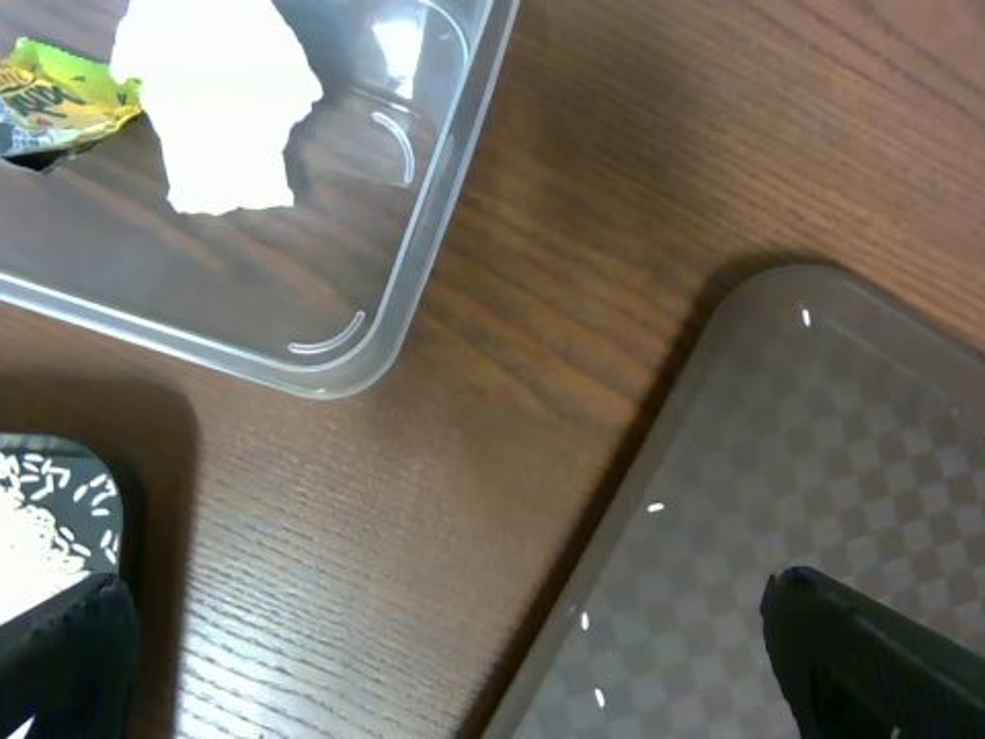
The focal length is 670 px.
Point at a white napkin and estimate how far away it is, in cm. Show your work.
Location: (212, 54)
Edge pixels: (144, 107), (310, 107)
Size in pixels = 310 - 144 = 166 px
True size: about 6.0 cm
Depth = focal length * true size / size in pixels = 670 * 6.0 / 166 = 24.2 cm
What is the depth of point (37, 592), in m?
0.232
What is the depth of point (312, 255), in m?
0.258
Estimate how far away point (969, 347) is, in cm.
28.2
